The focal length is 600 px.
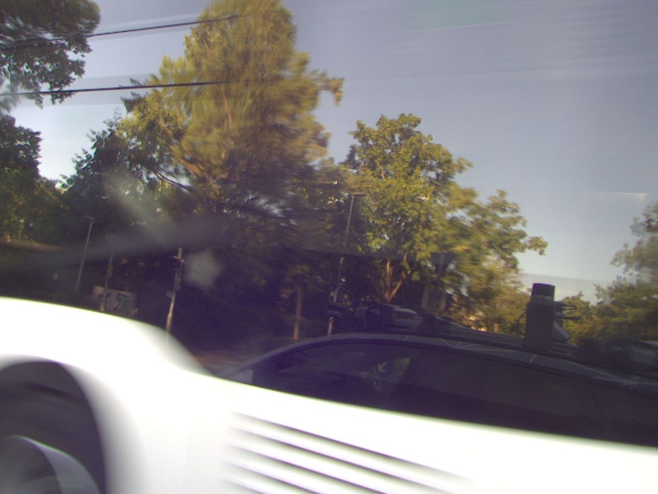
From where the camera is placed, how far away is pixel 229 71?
1908 mm

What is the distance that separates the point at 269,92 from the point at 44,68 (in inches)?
42.2

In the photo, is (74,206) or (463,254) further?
(74,206)

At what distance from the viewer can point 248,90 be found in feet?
6.20

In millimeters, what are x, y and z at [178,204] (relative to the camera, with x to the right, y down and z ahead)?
(-552, -148, 2168)

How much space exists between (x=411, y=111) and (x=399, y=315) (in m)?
0.53

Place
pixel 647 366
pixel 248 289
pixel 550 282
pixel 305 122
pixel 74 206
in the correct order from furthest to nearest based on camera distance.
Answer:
pixel 74 206
pixel 305 122
pixel 248 289
pixel 550 282
pixel 647 366

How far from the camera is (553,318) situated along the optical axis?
142 centimetres

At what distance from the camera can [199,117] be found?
4459 mm

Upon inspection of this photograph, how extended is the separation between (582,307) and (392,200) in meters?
0.52

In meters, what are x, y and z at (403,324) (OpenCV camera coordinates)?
(0.19, 0.19, 1.57)

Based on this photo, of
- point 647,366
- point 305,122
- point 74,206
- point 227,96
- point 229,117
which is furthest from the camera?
point 74,206

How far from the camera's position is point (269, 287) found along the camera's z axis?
1.76 meters

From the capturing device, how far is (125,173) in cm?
539

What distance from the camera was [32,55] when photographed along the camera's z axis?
8.03 feet

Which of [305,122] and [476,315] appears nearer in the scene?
[476,315]

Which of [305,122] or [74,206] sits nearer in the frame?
[305,122]

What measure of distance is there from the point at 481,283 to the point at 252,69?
95 centimetres

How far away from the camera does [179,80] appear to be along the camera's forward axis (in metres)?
1.96

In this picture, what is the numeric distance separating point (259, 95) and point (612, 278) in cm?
109

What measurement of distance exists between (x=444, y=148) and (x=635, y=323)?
0.80 meters

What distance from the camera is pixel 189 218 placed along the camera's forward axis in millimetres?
2208

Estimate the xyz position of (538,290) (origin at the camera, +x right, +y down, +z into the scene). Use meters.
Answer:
(0.49, 0.10, 1.46)
